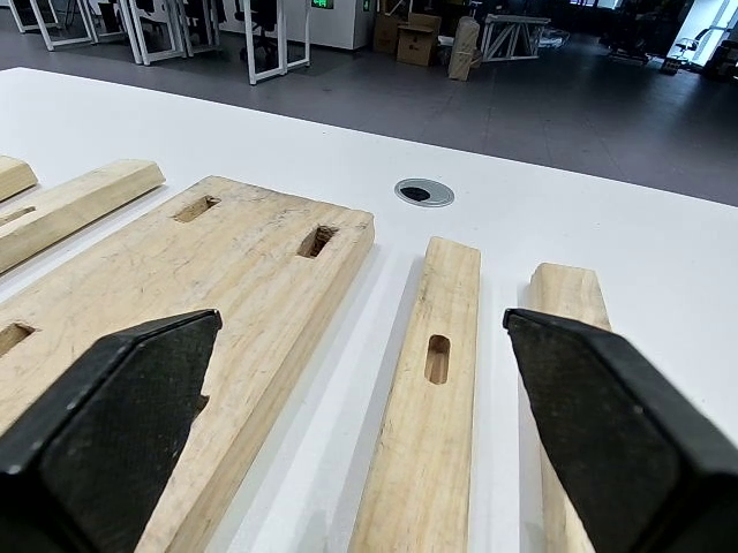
What's the depth of the point at 352,221 in this frame?
(1) 614 millimetres
(2) 240 millimetres
(3) 384 millimetres

(2) 240 millimetres

Tell me the depth offset from the point at 456,494 to the point at 677,320.
(1) 52 millimetres
(2) 110 millimetres

(2) 110 millimetres

what is distance between the point at 352,221 and the point at 474,262
(1) 56 millimetres
(2) 86 millimetres

(2) 86 millimetres

depth check: the point at 725,255 vs the point at 394,521, which is farther
(1) the point at 394,521
(2) the point at 725,255

(2) the point at 725,255

